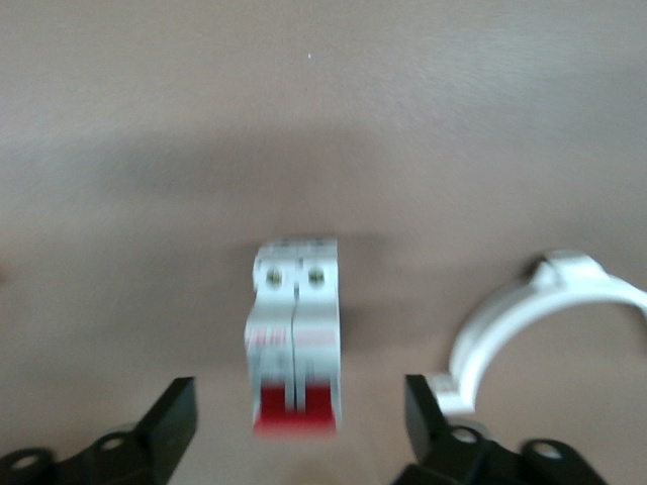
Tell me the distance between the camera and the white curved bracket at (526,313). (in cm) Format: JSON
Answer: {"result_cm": 19.3}
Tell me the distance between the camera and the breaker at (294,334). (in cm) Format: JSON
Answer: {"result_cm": 14.7}
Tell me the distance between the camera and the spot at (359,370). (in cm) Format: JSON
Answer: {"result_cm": 22.6}
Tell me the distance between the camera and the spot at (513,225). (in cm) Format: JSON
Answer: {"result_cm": 20.0}
